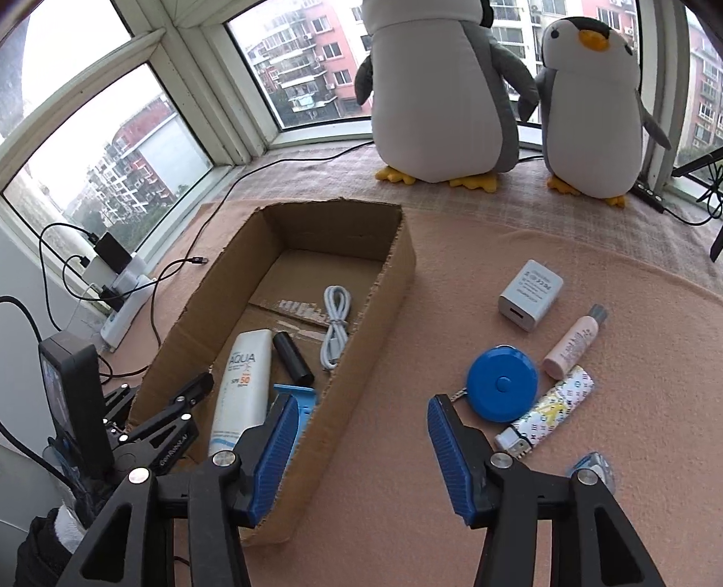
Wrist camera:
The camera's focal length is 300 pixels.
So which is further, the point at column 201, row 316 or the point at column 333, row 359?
the point at column 201, row 316
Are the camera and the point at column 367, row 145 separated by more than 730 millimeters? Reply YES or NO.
NO
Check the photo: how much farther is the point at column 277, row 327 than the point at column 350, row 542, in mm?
around 122 millimeters
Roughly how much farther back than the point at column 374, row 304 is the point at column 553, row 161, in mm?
around 82 millimeters
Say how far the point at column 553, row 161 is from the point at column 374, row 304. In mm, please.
around 272 millimeters
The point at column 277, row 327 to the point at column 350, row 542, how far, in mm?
around 194 millimeters
